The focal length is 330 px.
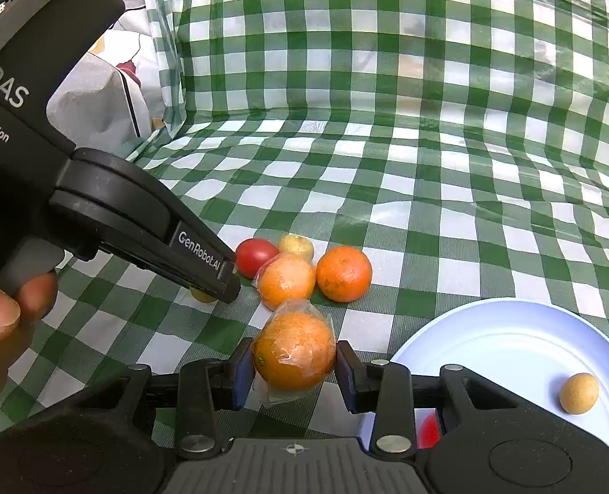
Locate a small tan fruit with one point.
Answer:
(579, 393)

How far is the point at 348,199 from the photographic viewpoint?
0.986 ft

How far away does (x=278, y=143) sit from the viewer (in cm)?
39.1

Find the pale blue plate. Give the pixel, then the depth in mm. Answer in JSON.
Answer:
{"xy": [500, 340], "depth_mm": 177}

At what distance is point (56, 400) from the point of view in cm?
16.0

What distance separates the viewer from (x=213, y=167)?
1.196 feet

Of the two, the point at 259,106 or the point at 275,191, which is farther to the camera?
the point at 259,106

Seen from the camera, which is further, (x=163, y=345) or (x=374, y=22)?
(x=374, y=22)

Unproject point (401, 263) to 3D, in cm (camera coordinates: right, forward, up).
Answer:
(7.3, 24.3, -1.1)

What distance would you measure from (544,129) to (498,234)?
0.24 meters

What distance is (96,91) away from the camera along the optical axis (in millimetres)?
321

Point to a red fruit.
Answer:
(428, 431)

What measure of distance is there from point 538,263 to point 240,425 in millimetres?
252

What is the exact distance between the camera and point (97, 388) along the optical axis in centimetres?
7.0

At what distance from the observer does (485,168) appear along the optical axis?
1.066 feet

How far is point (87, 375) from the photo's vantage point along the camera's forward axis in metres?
0.18

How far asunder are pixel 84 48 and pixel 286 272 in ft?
0.56

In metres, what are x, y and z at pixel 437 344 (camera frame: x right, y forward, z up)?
(0.076, 0.173, -0.054)

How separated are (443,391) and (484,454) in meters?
0.04
